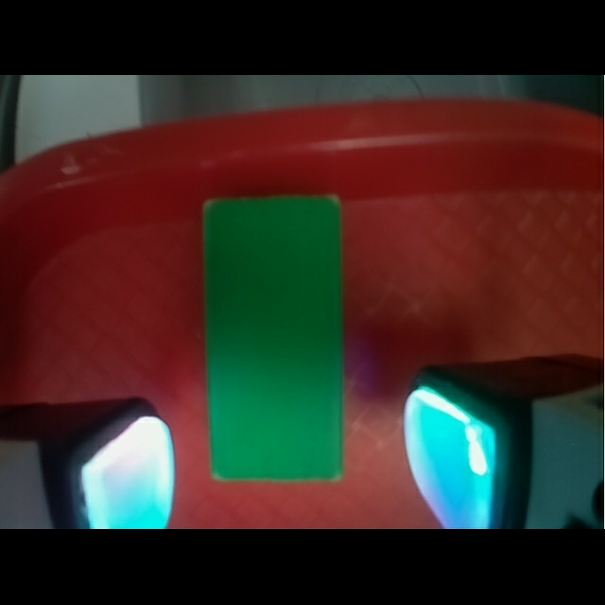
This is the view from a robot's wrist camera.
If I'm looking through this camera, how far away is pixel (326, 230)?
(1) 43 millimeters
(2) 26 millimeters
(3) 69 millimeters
3
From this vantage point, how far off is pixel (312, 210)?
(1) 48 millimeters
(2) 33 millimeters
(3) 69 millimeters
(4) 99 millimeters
3
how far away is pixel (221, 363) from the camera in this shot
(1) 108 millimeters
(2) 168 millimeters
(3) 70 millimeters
3
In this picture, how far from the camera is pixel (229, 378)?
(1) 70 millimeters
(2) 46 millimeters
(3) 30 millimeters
1
